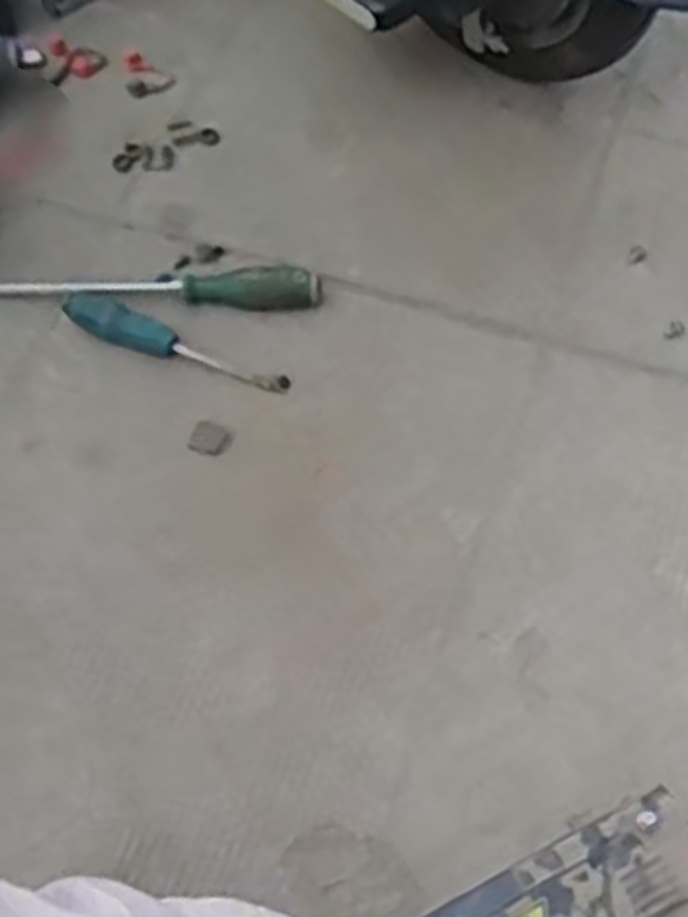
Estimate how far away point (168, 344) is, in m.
0.936
